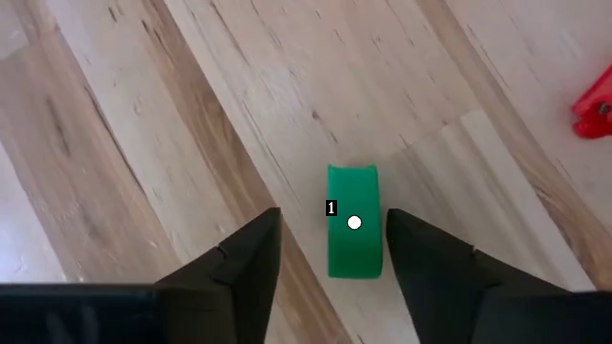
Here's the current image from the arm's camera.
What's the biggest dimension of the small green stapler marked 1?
Approximately 36 millimeters
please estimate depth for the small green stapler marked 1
Approximately 101 millimeters
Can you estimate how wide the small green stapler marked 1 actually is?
Approximately 17 millimeters
